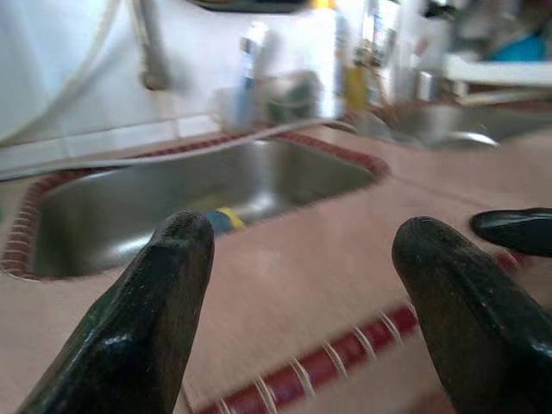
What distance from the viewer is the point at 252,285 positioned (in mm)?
232

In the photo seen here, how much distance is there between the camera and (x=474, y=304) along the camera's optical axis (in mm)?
65

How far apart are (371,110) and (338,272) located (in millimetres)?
638

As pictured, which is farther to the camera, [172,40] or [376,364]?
[172,40]

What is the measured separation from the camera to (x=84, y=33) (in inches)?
20.89

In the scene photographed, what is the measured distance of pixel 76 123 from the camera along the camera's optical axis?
565 mm

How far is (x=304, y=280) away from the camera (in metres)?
0.23

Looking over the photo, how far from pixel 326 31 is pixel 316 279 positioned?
555 millimetres

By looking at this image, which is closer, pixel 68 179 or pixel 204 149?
pixel 68 179

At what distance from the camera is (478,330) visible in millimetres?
63

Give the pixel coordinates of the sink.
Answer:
[173,197]

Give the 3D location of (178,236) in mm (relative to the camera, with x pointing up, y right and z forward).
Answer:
(-8, -25, 86)

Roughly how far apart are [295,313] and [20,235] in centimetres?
29.4

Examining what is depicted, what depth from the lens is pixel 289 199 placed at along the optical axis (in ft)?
2.12

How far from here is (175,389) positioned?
7.3cm

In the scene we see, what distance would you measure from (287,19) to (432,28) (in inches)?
17.26

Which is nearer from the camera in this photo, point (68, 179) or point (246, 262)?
point (246, 262)

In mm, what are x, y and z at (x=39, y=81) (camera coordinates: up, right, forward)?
(185, -363, 522)
